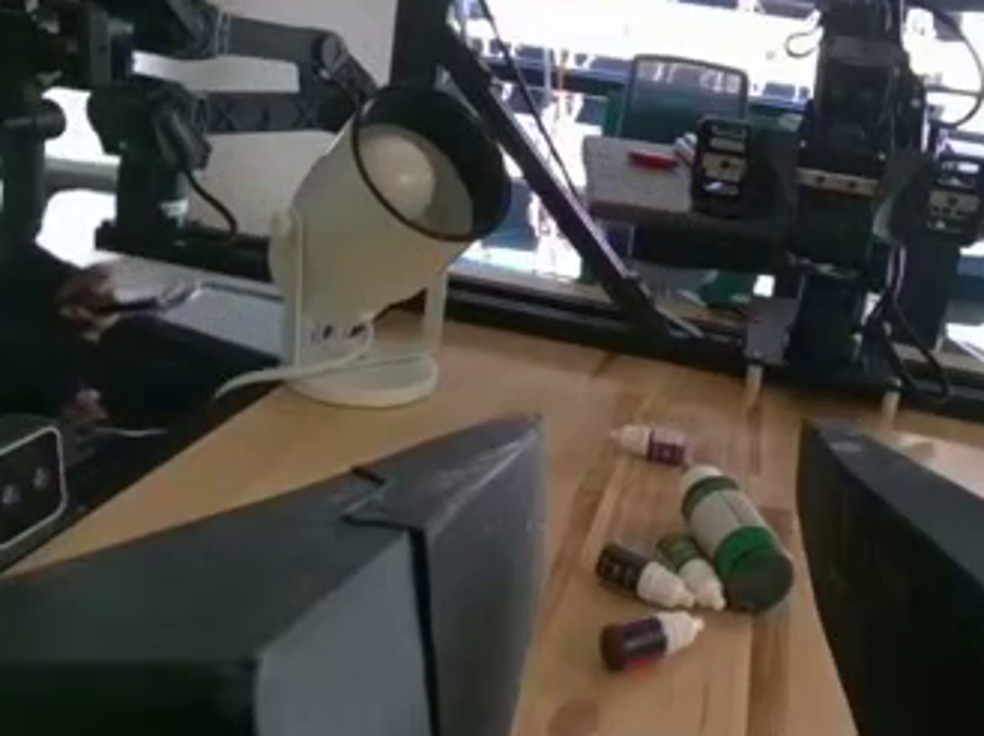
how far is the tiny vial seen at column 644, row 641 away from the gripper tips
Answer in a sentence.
The gap between the jaw tips and the tiny vial seen at column 644, row 641 is about 0.324 m.
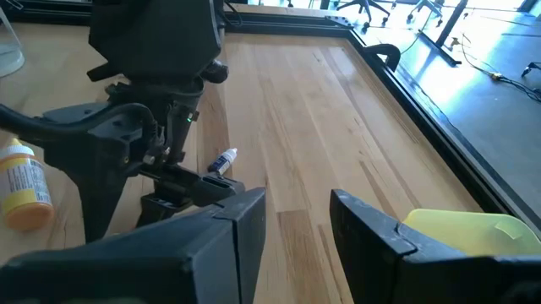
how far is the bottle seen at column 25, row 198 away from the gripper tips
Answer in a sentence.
The gap between the jaw tips and the bottle seen at column 25, row 198 is about 0.285 m.
